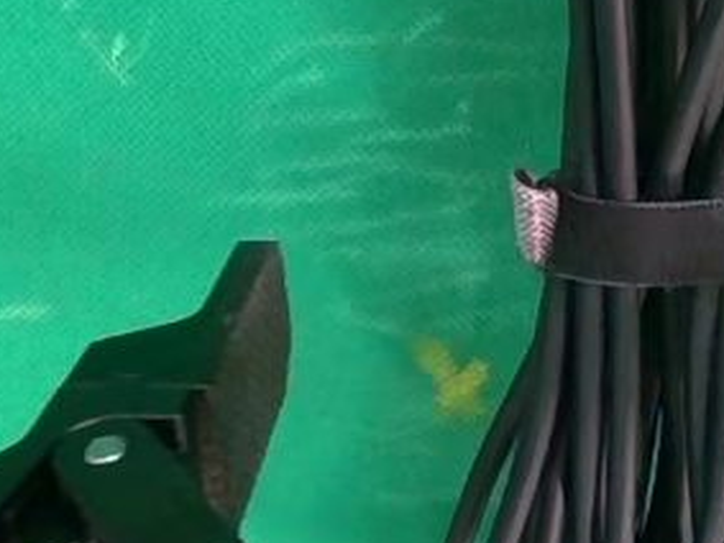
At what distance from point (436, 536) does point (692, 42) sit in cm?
10.3

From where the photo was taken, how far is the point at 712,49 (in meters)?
0.14

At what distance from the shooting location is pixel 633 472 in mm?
155

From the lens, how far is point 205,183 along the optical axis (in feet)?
0.62

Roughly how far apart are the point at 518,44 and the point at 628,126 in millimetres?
30

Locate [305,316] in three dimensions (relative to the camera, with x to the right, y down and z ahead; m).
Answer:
(-0.009, 0.007, 0.193)

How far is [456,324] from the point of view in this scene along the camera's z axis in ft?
0.61

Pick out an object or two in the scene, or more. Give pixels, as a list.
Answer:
- cable (653, 106)

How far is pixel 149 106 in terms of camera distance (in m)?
0.19

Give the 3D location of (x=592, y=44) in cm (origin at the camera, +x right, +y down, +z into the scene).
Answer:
(3.0, -2.9, 14.1)

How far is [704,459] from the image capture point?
0.16 metres

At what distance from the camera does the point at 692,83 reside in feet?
0.45

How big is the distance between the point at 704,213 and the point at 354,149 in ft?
0.20

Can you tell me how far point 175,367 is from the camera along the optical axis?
133 millimetres

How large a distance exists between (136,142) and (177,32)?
0.02 meters

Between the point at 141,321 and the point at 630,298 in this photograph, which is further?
the point at 141,321

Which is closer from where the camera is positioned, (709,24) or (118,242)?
(709,24)
